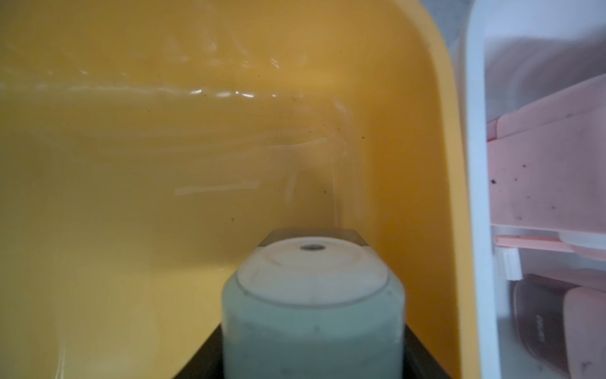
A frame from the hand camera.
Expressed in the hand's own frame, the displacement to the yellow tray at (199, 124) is 7.0 centimeters left, 6.4 centimeters up and 7.5 centimeters forward.
